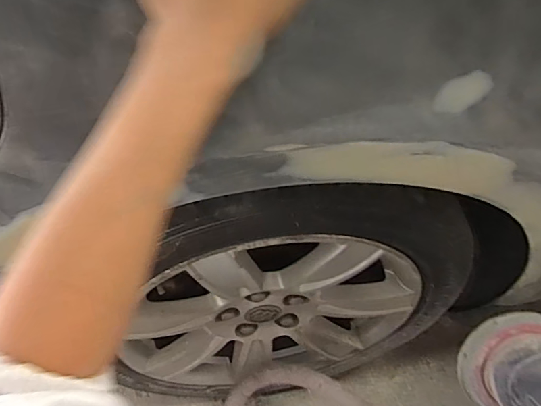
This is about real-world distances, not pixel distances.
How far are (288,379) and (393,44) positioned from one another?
0.631m

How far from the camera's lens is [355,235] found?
1.816 ft

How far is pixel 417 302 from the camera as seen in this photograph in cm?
74.4

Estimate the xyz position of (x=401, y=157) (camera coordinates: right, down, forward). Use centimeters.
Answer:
(11.1, -3.9, 40.5)

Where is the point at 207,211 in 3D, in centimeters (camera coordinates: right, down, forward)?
(-7.1, 0.9, 47.1)

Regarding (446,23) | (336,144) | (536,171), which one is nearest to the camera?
(446,23)

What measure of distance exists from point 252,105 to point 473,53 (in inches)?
6.78

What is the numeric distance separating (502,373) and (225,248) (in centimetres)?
37.2

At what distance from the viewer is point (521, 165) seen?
1.498 ft

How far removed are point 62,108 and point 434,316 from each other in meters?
0.698

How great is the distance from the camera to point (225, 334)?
2.472 feet

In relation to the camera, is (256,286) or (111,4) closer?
(111,4)

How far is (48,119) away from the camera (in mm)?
323

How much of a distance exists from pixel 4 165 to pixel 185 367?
55.0 centimetres

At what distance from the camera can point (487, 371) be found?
1.973 ft

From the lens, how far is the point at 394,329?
2.679 feet

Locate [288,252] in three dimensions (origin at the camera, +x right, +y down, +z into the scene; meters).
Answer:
(0.021, 0.072, 0.632)

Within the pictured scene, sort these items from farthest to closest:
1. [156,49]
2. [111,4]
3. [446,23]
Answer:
[446,23] > [111,4] > [156,49]

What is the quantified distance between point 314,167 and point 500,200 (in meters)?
0.228

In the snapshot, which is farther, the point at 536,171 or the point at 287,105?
the point at 536,171

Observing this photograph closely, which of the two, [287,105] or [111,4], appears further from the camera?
[287,105]

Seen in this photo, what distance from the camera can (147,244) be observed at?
0.888ft

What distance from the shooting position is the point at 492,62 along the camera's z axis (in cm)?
37.1
